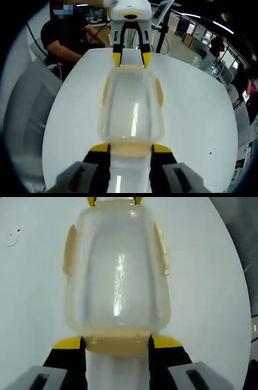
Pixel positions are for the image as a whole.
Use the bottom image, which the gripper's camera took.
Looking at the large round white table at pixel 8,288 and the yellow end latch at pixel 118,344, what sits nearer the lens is the yellow end latch.
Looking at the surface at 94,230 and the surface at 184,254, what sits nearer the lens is the surface at 94,230.
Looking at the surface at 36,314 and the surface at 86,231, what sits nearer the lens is the surface at 86,231.
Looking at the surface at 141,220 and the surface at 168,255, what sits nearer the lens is the surface at 141,220.
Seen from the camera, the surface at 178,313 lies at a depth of 19.7 centimetres.
